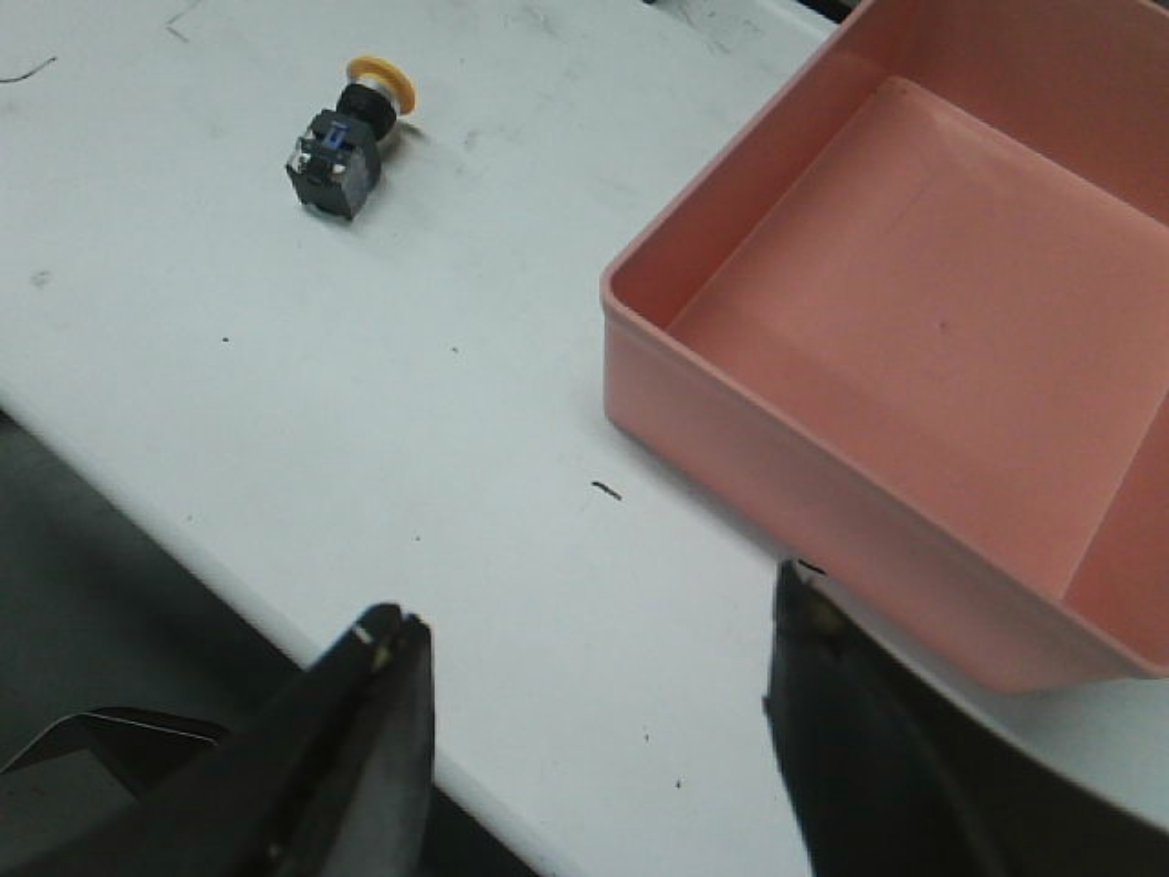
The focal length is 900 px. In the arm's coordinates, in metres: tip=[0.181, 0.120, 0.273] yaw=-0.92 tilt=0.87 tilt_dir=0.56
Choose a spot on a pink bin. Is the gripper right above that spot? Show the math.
Pink bin: at (890, 327)
Going straight down, the gripper lands at: (534, 835)
Error right in the picture ≈ 0.178 m
Error up in the picture ≈ 0.232 m
Picture right, in the arm's axes = (cos(yaw), sin(yaw)) = (cos(-0.92), sin(-0.92)) = (0.606, -0.796)
Picture up, in the arm's axes = (-sin(yaw), cos(yaw)) = (0.796, 0.606)
Move = error right × picture right + error up × picture up = 0.178 × (0.606, -0.796) + 0.232 × (0.796, 0.606) = (0.293, -0.001) m
Goal = tip + move = (0.181, 0.120) + (0.293, -0.001) = (0.474, 0.119) m
Length of the move = √(0.293² + (-0.001)²) = 0.293 m
Lined up (within 0.02 m)? 0.293 ≥ 0.02, so no
